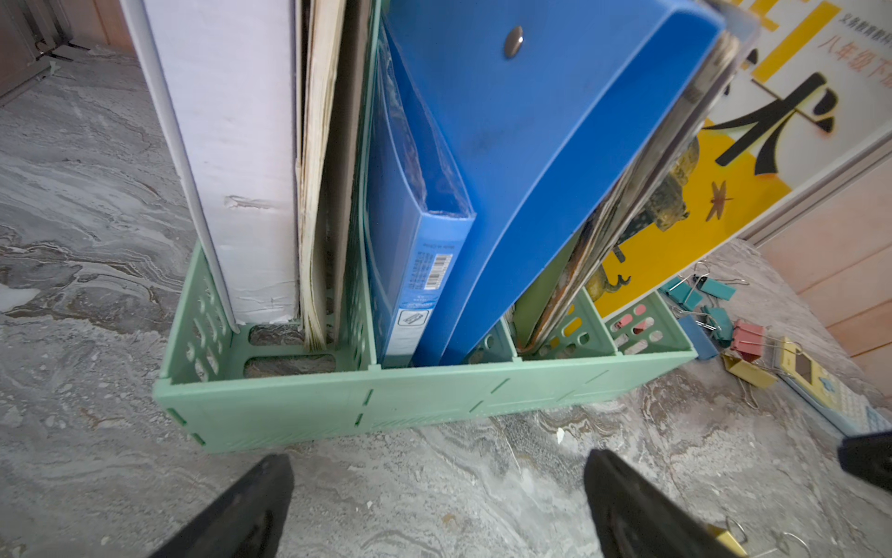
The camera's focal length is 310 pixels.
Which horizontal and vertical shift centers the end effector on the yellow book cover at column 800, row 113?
Move 204 mm right and 90 mm up to align with the yellow book cover.
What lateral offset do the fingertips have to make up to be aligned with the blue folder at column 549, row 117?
Probably 30 mm right.
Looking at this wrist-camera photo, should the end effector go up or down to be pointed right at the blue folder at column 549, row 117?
Move up in the image.
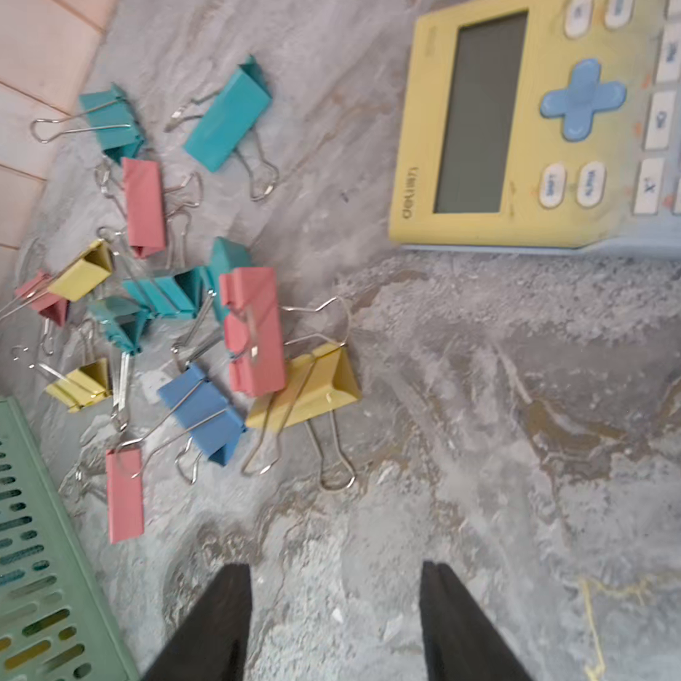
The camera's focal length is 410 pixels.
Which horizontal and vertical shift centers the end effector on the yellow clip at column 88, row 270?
Move 173 mm left and 6 mm up to align with the yellow clip at column 88, row 270.
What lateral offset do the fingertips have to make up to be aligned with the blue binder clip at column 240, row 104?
Probably 50 mm left.
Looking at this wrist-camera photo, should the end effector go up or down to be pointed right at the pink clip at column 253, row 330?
Move up in the image.
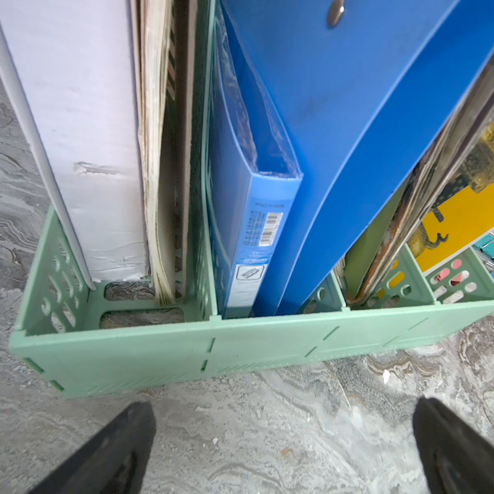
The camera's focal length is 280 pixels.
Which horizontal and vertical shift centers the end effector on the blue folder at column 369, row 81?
Move 24 mm right and 93 mm up to align with the blue folder at column 369, row 81.
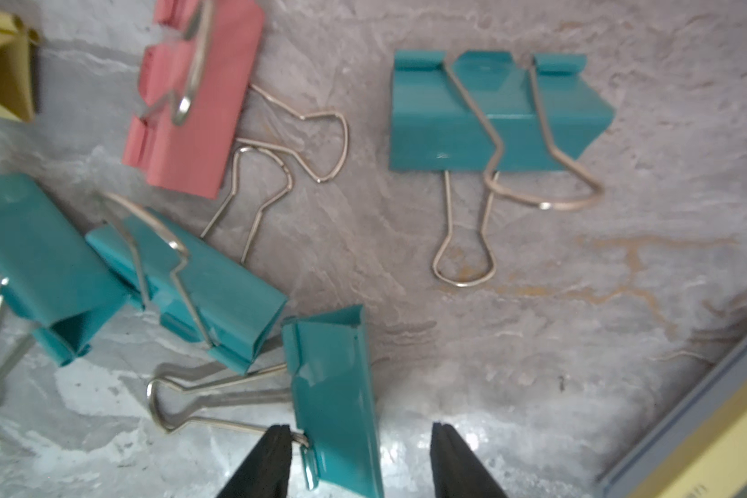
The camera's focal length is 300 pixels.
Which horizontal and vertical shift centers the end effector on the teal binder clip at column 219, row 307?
Move 39 mm left and 42 mm up to align with the teal binder clip at column 219, row 307.
